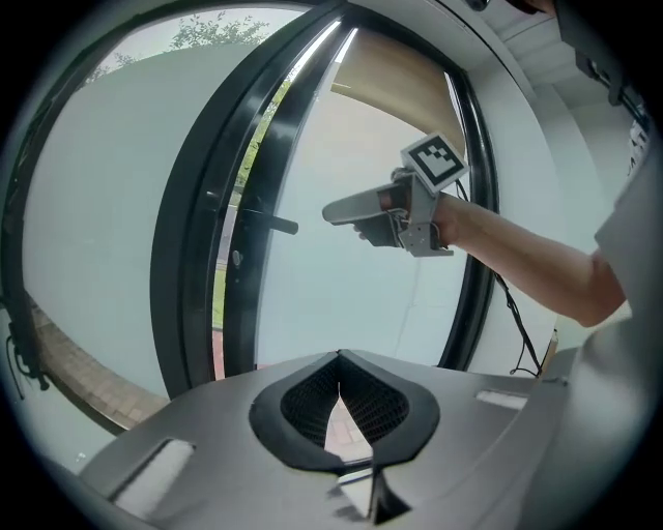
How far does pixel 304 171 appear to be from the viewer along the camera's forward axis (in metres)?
0.35

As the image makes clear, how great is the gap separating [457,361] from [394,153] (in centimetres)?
79.9

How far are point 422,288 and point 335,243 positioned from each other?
0.32 m

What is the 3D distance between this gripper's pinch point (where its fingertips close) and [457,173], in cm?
22.7

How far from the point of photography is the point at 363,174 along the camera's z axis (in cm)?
39.1

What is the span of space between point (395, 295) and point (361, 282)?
0.12 m

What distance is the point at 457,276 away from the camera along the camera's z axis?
49.5cm

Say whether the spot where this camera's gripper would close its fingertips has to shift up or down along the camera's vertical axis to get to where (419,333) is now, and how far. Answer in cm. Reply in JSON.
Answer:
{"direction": "down", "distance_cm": 17.6}

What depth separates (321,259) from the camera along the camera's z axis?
0.37 meters

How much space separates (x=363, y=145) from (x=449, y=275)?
0.52m

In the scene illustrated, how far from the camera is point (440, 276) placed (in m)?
0.48

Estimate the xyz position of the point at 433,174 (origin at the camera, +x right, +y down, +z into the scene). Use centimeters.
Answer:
(12.2, -11.3, 15.7)

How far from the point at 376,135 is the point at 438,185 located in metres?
0.40

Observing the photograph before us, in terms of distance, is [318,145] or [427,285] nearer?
[318,145]

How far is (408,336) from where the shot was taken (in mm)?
453

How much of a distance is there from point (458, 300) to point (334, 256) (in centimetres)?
51.5

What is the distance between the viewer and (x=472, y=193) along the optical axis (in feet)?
1.59

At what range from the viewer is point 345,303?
1.283 feet

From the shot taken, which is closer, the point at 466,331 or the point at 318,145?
the point at 318,145

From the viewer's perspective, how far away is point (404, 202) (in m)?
0.19

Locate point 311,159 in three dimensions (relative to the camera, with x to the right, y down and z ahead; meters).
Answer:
(-0.058, -0.271, 0.351)

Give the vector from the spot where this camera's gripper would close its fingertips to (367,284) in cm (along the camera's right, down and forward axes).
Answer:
(8.0, -0.5, 29.6)

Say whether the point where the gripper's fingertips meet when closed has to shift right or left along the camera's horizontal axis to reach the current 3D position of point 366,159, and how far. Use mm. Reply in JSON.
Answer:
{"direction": "right", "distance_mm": 84}

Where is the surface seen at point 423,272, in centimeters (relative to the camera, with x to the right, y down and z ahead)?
(28.3, 2.2, 45.6)
